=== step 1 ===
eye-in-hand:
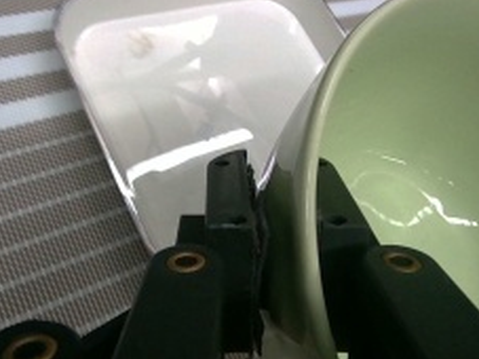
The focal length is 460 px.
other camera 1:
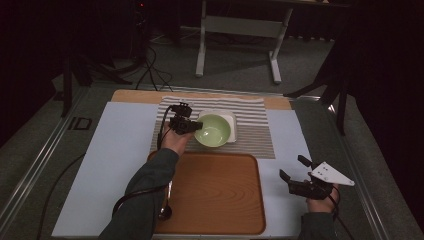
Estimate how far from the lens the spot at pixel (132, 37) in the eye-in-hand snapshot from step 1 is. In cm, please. Seen from the camera, the spot at pixel (132, 37) in the eye-in-hand snapshot from step 1 lies at a depth of 22.6 cm.
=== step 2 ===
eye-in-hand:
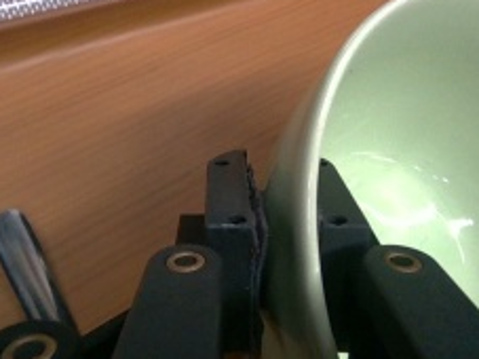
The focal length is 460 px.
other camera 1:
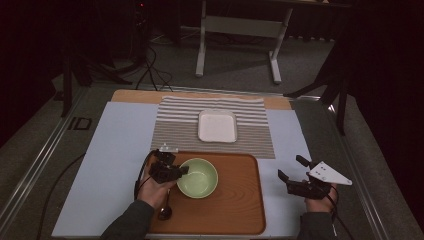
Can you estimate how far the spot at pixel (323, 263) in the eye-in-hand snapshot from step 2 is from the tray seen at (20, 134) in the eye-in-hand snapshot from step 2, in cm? Going straight from the tray seen at (20, 134) in the eye-in-hand snapshot from step 2 to the spot at pixel (323, 263) in the eye-in-hand snapshot from step 2 covers 9.8 cm.
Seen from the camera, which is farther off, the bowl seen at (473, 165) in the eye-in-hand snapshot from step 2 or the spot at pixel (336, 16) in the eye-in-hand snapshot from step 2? Measured from the camera, the farther of the bowl seen at (473, 165) in the eye-in-hand snapshot from step 2 and the spot at pixel (336, 16) in the eye-in-hand snapshot from step 2 is the spot at pixel (336, 16) in the eye-in-hand snapshot from step 2.
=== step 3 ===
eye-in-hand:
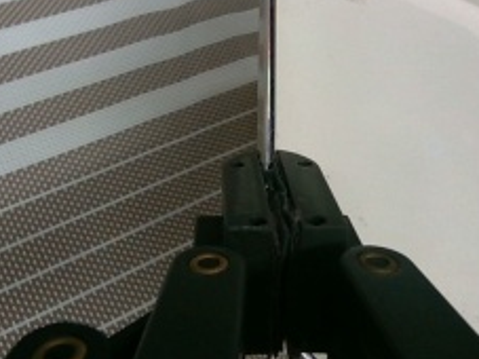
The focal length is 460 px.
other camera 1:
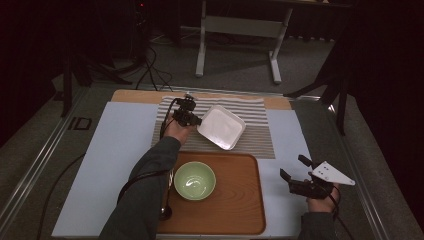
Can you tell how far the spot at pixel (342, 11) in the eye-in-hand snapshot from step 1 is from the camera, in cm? The spot at pixel (342, 11) in the eye-in-hand snapshot from step 1 is at a depth of 29.2 cm.
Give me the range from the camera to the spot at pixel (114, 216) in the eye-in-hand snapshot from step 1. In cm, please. In camera coordinates, the spot at pixel (114, 216) in the eye-in-hand snapshot from step 1 has a depth of 18.8 cm.
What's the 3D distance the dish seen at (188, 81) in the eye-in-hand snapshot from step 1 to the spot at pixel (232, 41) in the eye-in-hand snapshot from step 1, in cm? The distance separating the dish seen at (188, 81) in the eye-in-hand snapshot from step 1 and the spot at pixel (232, 41) in the eye-in-hand snapshot from step 1 is roughly 4.0 cm.
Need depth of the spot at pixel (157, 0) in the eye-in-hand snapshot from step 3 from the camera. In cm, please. Measured from the camera, the spot at pixel (157, 0) in the eye-in-hand snapshot from step 3 is 19.7 cm away.
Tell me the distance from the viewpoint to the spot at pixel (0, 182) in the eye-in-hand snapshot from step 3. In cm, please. Along the camera's viewing axis, the spot at pixel (0, 182) in the eye-in-hand snapshot from step 3 is 15.8 cm out.
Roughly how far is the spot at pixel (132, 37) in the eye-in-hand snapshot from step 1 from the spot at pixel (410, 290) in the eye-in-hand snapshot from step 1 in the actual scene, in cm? A straight line from the spot at pixel (132, 37) in the eye-in-hand snapshot from step 1 to the spot at pixel (410, 290) in the eye-in-hand snapshot from step 1 would be 19.9 cm long.
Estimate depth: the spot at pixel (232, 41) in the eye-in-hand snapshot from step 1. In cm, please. The spot at pixel (232, 41) in the eye-in-hand snapshot from step 1 has a depth from the camera of 24.9 cm.
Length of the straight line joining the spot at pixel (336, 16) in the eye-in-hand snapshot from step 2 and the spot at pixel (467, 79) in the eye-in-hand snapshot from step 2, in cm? In the real scene, the spot at pixel (336, 16) in the eye-in-hand snapshot from step 2 and the spot at pixel (467, 79) in the eye-in-hand snapshot from step 2 are separated by 7.5 cm, point to point.
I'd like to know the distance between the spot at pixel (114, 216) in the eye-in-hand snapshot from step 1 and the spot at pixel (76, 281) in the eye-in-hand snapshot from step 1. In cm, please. Measured in 3D, the distance from the spot at pixel (114, 216) in the eye-in-hand snapshot from step 1 to the spot at pixel (76, 281) in the eye-in-hand snapshot from step 1 is 3.0 cm.
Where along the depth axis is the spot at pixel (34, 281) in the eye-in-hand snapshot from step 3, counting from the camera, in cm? The spot at pixel (34, 281) in the eye-in-hand snapshot from step 3 sits 15.1 cm from the camera.
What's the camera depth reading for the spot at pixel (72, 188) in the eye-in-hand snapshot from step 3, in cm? From the lens, the spot at pixel (72, 188) in the eye-in-hand snapshot from step 3 is about 16.4 cm away.
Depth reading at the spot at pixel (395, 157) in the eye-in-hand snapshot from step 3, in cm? As far as I can tell, the spot at pixel (395, 157) in the eye-in-hand snapshot from step 3 is 16.5 cm from the camera.
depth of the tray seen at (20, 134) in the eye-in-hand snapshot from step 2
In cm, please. The distance from the camera to the tray seen at (20, 134) in the eye-in-hand snapshot from step 2 is 13.1 cm.
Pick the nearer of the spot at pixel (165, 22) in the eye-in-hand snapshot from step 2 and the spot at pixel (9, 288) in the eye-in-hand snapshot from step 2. Of the spot at pixel (165, 22) in the eye-in-hand snapshot from step 2 and the spot at pixel (9, 288) in the eye-in-hand snapshot from step 2, the camera is closer to the spot at pixel (9, 288) in the eye-in-hand snapshot from step 2.
